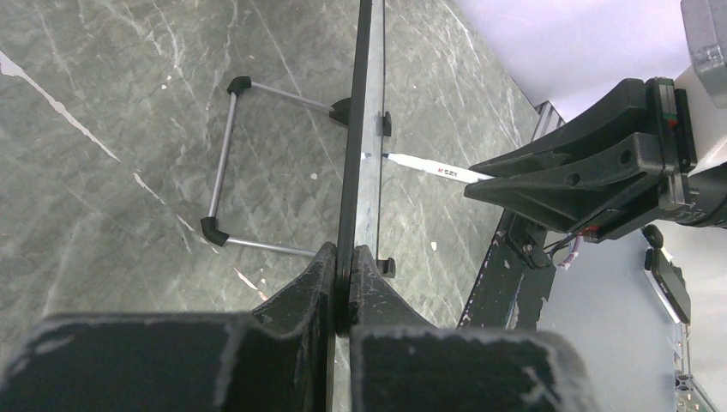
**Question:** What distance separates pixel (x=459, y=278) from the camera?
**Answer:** 42.7 centimetres.

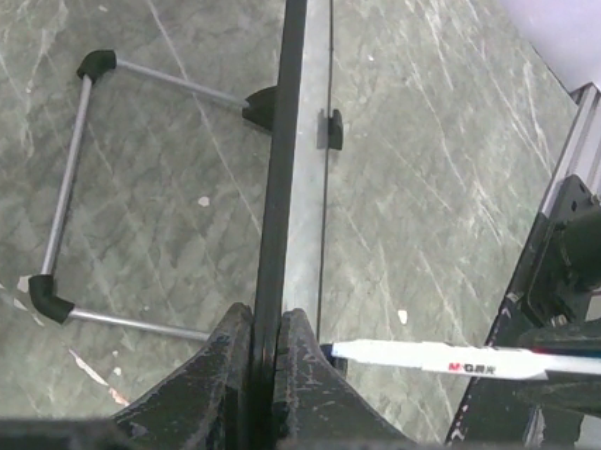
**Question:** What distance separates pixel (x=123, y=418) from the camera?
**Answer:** 8.1 centimetres.

